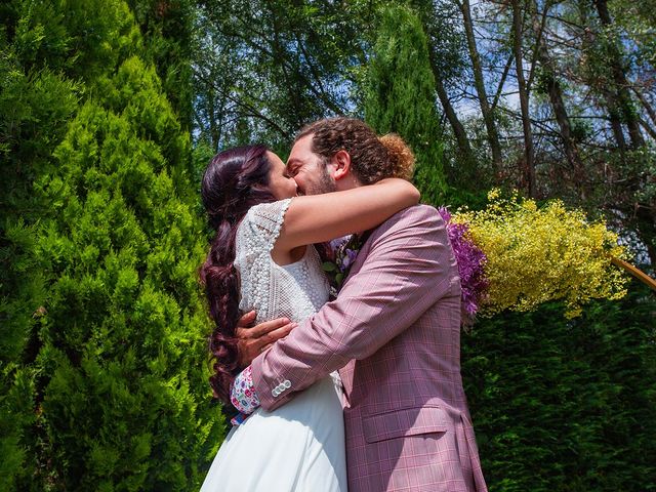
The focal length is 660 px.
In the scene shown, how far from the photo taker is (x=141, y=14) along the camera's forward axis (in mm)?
4070

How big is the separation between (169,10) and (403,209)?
2939mm

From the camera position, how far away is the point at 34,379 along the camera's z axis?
9.36 feet

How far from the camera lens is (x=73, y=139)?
313 cm

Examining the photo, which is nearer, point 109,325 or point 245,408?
point 245,408

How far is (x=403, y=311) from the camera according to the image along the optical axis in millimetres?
1716

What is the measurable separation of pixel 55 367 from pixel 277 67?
7.61 m

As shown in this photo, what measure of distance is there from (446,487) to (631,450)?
465cm

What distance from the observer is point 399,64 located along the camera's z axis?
5.75m

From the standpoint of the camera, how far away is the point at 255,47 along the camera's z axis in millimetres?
9531

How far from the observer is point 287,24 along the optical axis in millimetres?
9211

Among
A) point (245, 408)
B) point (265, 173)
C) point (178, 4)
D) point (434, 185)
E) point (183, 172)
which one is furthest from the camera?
point (434, 185)

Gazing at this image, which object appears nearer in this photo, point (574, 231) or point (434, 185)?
point (574, 231)

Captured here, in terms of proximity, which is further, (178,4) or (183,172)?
(178,4)

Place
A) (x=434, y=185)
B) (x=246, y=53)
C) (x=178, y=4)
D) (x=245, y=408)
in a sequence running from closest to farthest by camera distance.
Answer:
(x=245, y=408)
(x=178, y=4)
(x=434, y=185)
(x=246, y=53)

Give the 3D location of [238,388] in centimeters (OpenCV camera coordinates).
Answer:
(-25, 39, 183)

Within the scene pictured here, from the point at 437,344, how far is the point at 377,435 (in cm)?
29

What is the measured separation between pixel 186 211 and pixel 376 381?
1.79 metres

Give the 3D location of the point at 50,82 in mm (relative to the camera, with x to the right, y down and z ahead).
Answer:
(-957, -564, 2291)

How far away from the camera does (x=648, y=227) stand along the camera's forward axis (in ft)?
27.4

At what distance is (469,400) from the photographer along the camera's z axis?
16.3 ft

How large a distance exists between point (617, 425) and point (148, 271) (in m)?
4.28

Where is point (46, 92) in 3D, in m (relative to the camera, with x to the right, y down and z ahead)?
(-0.96, -0.52, 2.27)
